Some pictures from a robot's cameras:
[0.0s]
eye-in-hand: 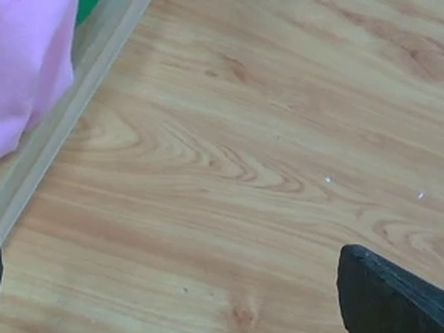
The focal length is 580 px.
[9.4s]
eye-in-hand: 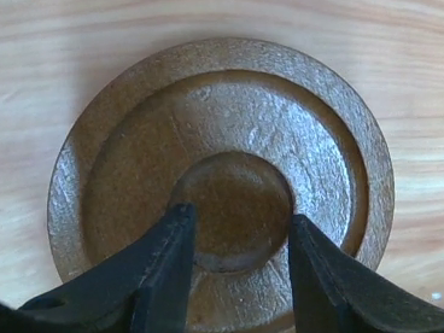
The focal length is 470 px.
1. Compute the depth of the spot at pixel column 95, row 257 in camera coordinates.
0.146 m
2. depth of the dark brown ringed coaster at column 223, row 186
0.143 m
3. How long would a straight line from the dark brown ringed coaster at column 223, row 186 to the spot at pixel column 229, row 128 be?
0.018 m
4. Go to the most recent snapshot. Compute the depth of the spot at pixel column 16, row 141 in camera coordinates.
0.142 m
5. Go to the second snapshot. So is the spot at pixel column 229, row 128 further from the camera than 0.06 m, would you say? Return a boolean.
True
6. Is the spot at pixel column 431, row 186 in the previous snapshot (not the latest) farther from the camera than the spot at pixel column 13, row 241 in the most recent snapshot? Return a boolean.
True
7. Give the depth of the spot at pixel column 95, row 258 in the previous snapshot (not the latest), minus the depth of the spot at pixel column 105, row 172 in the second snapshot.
0.144 m
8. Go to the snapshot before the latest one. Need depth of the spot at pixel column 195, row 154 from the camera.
0.343 m
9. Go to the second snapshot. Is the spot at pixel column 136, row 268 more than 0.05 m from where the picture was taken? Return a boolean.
True
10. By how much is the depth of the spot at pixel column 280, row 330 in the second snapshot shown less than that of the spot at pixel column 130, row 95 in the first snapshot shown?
0.199 m
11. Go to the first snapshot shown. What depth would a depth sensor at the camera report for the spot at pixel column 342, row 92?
0.416 m
